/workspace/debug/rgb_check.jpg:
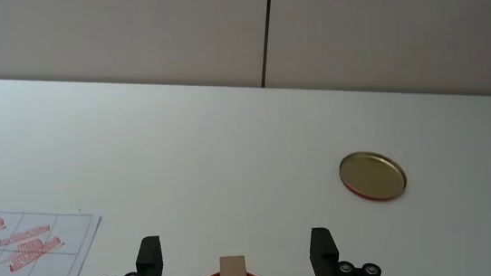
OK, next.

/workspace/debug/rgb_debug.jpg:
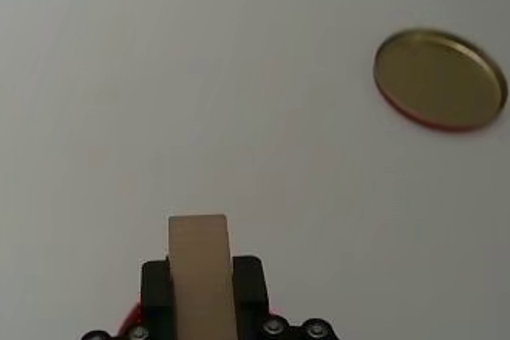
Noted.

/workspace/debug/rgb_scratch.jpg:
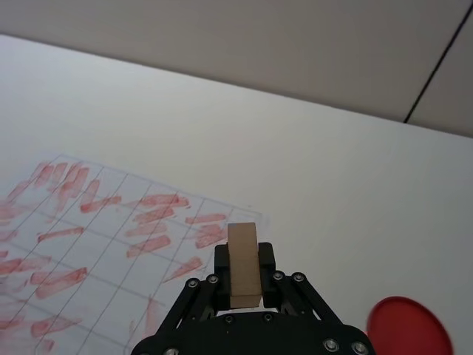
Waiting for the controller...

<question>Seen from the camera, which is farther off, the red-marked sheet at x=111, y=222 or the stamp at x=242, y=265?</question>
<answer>red-marked sheet</answer>
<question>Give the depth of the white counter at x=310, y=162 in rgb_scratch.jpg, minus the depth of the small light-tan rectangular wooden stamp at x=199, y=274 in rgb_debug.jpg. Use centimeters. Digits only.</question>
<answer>19.1</answer>
